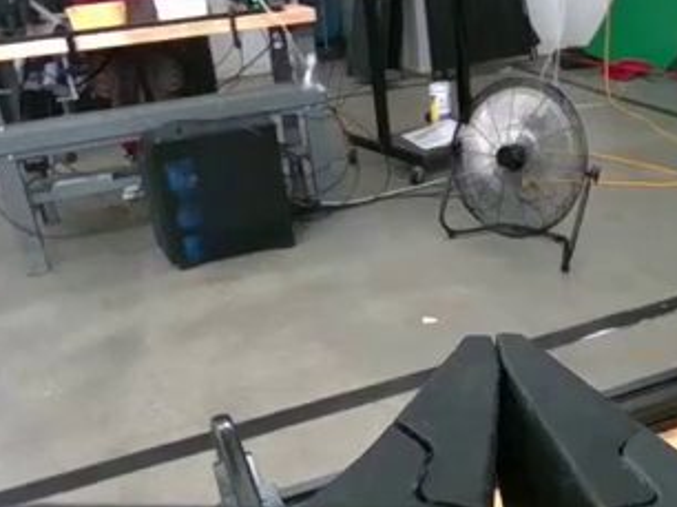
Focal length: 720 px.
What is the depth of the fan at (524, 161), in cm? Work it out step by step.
Real span ≈ 51.4 cm
Endpoints: (503, 233), (549, 83)
Span in the image = sqrt((549 - 503)^2 + (233 - 83)^2) = 157 px
Distance from the camera = focal length * real span / span in the image = 720 * 51.4 / 157 = 235.7 cm
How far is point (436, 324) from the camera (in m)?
2.063
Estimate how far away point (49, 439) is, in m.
1.721
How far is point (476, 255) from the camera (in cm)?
244.3
